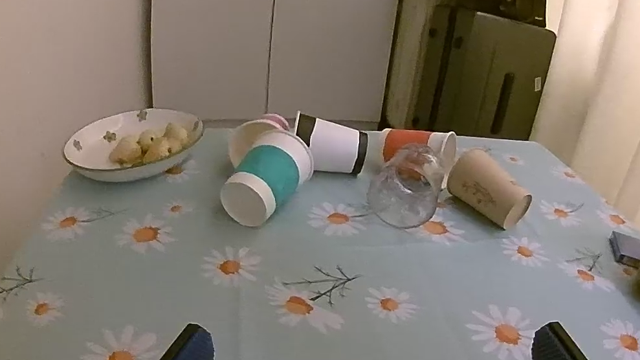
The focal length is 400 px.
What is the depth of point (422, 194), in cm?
46.7
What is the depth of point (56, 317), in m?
0.245
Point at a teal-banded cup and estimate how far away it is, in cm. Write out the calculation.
Location: (274, 168)
Endpoints: (244, 156), (287, 199)
Apparent size = sqrt((287 - 244)**2 + (199 - 156)**2) = 61 px
Physical size ~ 6.2 cm
Depth = focal length * physical size / apparent size = 400 * 6.2 / 61 = 40.7 cm
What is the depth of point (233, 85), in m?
1.529
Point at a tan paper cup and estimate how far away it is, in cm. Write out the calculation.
Location: (479, 182)
Endpoints: (455, 163), (526, 211)
Apparent size = sqrt((526 - 455)**2 + (211 - 163)**2) = 86 px
Physical size ~ 10.2 cm
Depth = focal length * physical size / apparent size = 400 * 10.2 / 86 = 47.4 cm
